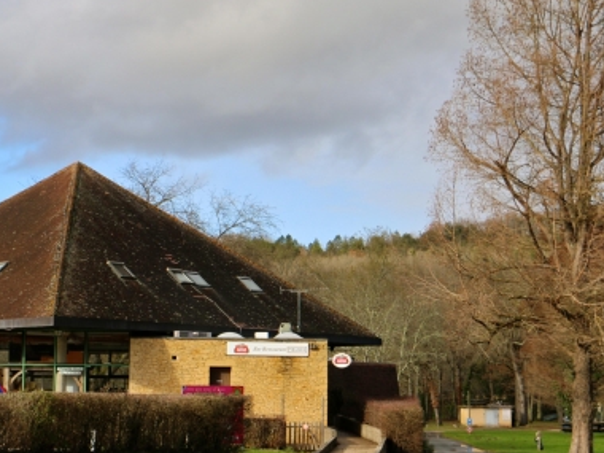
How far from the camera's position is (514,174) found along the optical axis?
30.3 metres

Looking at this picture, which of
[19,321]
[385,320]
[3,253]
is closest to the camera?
[19,321]

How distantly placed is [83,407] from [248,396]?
6.12 meters

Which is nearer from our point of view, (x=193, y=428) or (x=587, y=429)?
(x=193, y=428)

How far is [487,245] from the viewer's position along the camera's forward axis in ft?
102

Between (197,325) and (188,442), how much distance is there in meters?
8.58

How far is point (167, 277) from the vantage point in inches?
1436

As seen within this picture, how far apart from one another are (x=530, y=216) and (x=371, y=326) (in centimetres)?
4338

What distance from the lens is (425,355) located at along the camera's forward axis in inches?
2872

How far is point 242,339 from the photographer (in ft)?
102

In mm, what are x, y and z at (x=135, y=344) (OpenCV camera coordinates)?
(-4963, 3516, 32123)

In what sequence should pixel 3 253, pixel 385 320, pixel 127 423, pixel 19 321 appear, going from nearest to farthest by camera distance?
pixel 127 423, pixel 19 321, pixel 3 253, pixel 385 320

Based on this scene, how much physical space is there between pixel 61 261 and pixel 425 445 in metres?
13.3

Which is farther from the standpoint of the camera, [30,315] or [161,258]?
[161,258]

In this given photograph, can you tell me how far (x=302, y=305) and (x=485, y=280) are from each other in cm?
1209

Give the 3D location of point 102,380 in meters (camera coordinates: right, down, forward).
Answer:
(-6.03, 4.66, 32.47)

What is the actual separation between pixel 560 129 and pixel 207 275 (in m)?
14.3

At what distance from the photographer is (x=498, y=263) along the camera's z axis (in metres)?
30.6

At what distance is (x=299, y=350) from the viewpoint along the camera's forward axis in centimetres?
3056

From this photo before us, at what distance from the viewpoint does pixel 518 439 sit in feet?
174

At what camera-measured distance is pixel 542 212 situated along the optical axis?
31.0 metres

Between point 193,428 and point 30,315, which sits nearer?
point 193,428

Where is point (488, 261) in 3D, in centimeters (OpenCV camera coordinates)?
(530, 100, 3074)
